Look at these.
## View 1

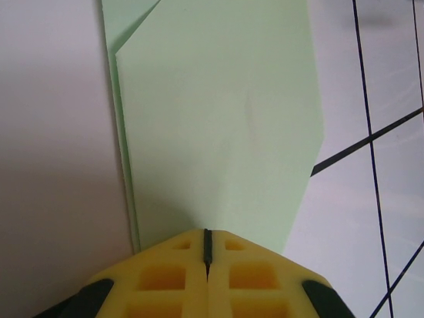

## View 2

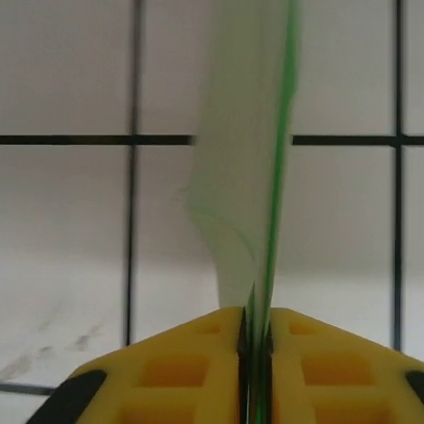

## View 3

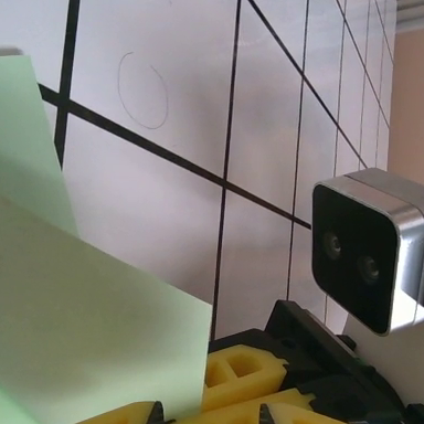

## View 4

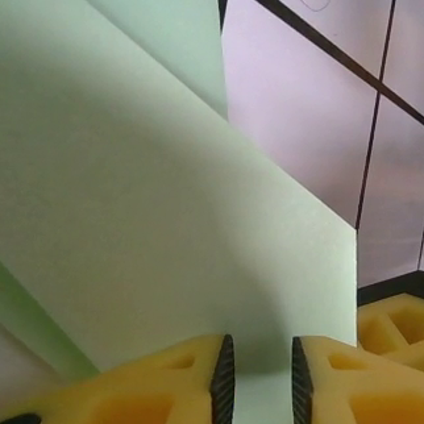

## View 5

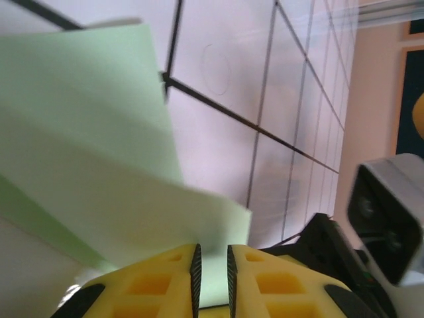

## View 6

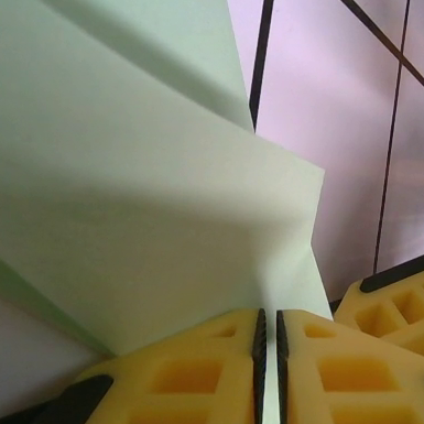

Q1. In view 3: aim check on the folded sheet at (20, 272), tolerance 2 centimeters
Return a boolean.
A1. false

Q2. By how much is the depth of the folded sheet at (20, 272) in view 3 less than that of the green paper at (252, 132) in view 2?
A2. 5.5 centimeters

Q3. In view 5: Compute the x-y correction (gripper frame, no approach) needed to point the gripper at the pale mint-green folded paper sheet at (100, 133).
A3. left 3.8 centimeters, up 4.2 centimeters

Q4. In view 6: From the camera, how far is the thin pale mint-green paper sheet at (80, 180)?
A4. 6.1 centimeters

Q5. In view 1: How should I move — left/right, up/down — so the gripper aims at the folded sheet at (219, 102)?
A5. right 0.4 centimeters, up 3.6 centimeters

